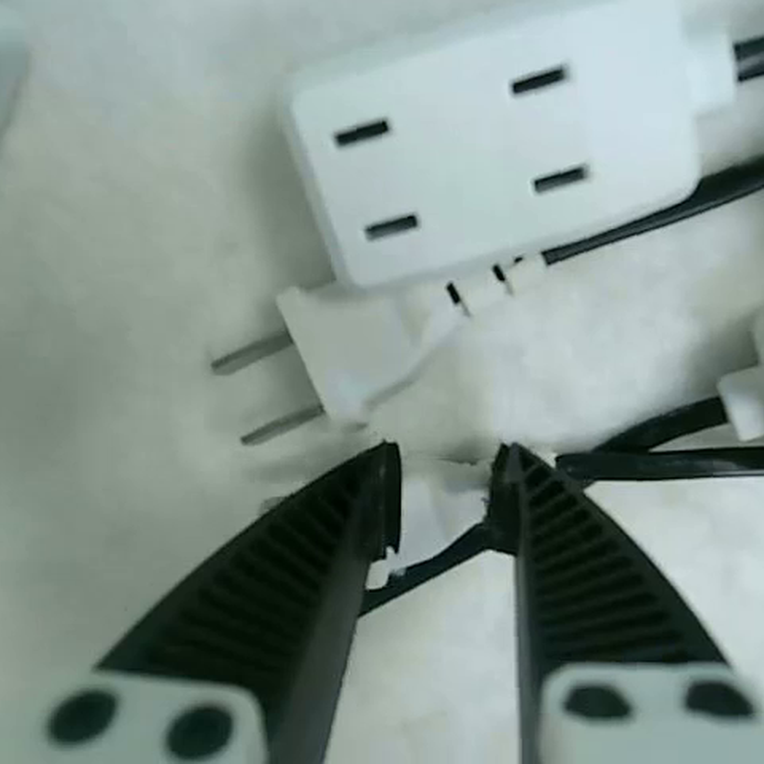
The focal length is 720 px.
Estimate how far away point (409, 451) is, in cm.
14.4
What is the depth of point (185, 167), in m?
0.12
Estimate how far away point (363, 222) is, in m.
0.11
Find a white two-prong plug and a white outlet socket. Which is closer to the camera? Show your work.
White two-prong plug: pixel (341, 344), depth ≈ 12.5 cm
White outlet socket: pixel (498, 136), depth ≈ 10.0 cm
Comparison: 10.0 < 12.5
Closer: white outlet socket
